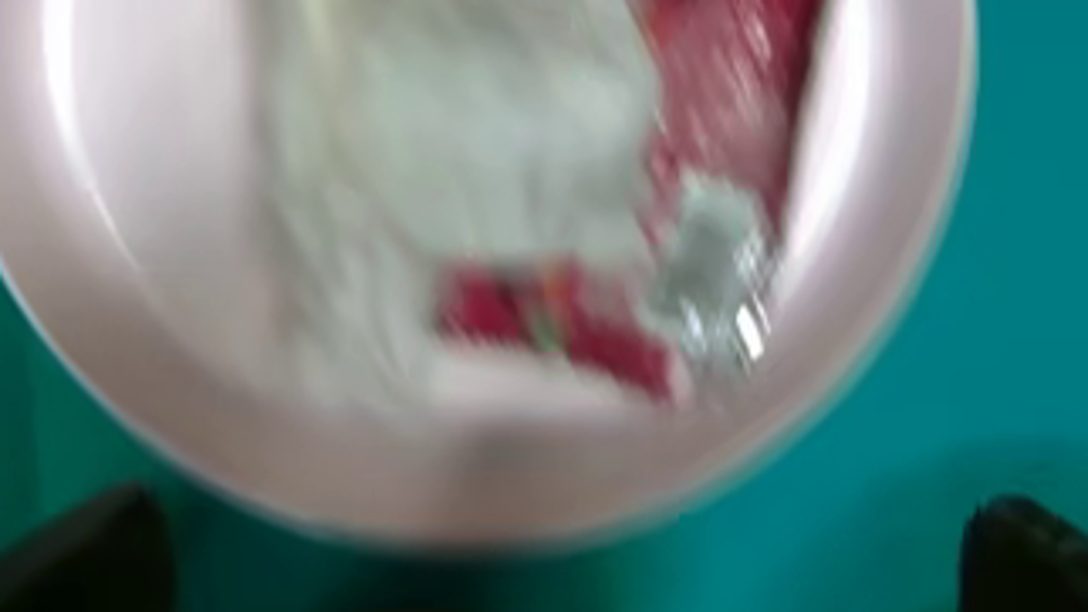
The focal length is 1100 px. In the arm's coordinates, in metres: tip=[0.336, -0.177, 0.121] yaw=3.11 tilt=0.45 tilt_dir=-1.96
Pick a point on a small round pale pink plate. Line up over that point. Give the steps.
Small round pale pink plate: pixel (92, 59)
Where the gripper would land: (473, 326)
Gap right in the picture ≈ -0.066 m
Gap up in the picture ≈ 0.046 m
Picture right, in the arm's axes = (cos(yaw), sin(yaw)) = (cos(3.11), sin(3.11)) = (-1.000, 0.032)
Picture up, in the arm's axes = (-sin(yaw), cos(yaw)) = (-0.032, -1.000)
Move = gap right · picture right + gap up · picture up = -0.066 · (-1.000, 0.032) + 0.046 · (-0.032, -1.000) = (0.065, -0.048) m
Target = tip + move = (0.336, -0.177) + (0.065, -0.048) = (0.401, -0.225) m
Distance to move = √(0.065² + (-0.048)²) = 0.081 m
Lined up before moving (within 0.02 m)? 0.081 ≥ 0.02, so no
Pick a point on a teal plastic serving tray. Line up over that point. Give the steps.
Teal plastic serving tray: pixel (761, 600)
Where the gripper would land: (473, 326)
Gap right in the picture ≈ 0.064 m
Gap up in the picture ≈ -0.065 m
Picture right, in the arm's axes = (cos(yaw), sin(yaw)) = (cos(3.11), sin(3.11)) = (-1.000, 0.032)
Picture up, in the arm's axes = (-sin(yaw), cos(yaw)) = (-0.032, -1.000)
Move = gap right · picture right + gap up · picture up = 0.064 · (-1.000, 0.032) + (-0.065) · (-0.032, -1.000) = (-0.062, 0.067) m
Target = tip + move = (0.336, -0.177) + (-0.062, 0.067) = (0.274, -0.110) m
Distance to move = √((-0.062)² + 0.067²) = 0.091 m
Lined up before moving (within 0.02 m)? 0.091 ≥ 0.02, so no
